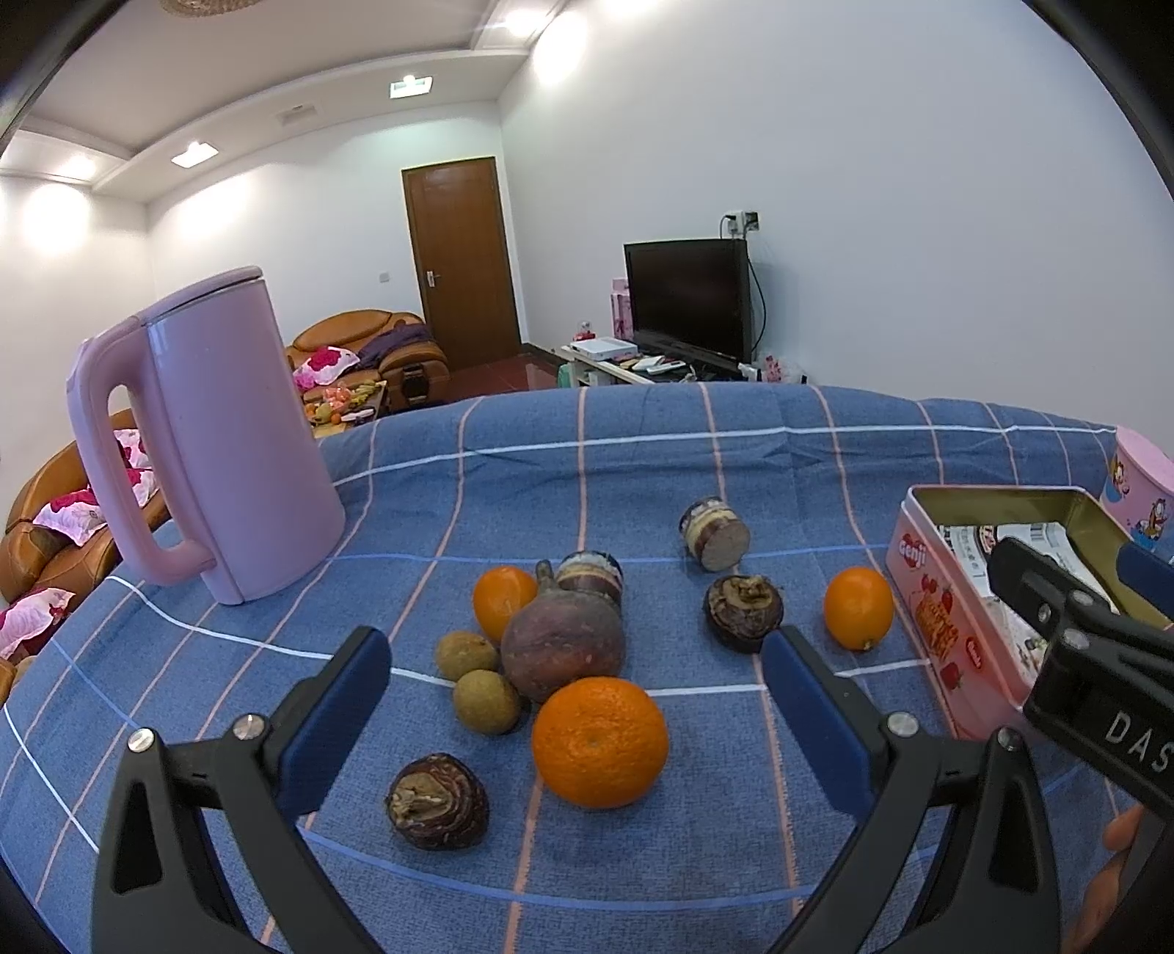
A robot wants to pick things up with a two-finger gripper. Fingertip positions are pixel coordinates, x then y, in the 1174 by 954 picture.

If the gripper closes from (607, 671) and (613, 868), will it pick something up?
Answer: No

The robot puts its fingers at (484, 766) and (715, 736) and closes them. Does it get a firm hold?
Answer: Yes

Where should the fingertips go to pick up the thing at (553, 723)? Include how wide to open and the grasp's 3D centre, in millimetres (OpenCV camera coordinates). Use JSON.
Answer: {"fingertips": [[508, 769], [693, 746]], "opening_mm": 68, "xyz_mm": [10, 93, 143]}

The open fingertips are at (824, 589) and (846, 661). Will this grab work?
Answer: Yes

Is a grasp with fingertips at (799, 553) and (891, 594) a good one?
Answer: No

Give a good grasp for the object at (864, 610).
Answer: [[801, 600], [904, 642]]

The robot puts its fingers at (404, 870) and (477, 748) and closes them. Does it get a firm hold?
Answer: Yes

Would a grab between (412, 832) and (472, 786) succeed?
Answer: No

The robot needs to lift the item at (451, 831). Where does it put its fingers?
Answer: [[384, 854], [498, 761]]

